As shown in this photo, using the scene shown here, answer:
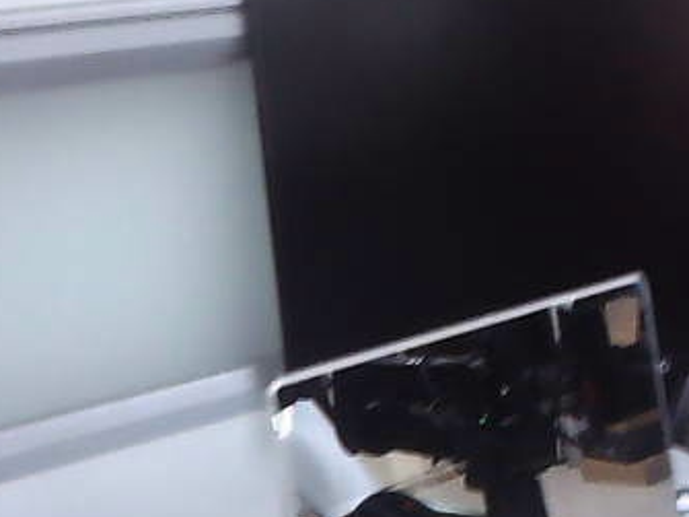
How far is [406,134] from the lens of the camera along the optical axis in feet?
2.21

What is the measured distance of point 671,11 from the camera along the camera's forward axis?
2.331 feet

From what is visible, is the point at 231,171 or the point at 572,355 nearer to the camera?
the point at 572,355

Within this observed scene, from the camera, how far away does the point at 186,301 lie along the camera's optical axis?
0.72 metres

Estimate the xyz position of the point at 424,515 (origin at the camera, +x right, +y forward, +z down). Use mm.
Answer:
(38, 436, 121)

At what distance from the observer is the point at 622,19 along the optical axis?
0.70m

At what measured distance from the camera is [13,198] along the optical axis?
66.1 cm

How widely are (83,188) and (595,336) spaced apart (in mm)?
393

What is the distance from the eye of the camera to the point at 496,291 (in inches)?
26.87

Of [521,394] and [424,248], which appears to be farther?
[424,248]

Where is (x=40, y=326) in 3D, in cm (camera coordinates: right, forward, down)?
(-22.2, 67.7, 5.0)

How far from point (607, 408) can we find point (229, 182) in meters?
0.36

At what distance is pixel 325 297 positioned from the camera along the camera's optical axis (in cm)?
66.1

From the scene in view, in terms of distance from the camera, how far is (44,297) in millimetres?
676

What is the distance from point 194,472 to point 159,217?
194mm

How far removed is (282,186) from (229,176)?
8.0 cm

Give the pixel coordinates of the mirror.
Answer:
(583, 491)
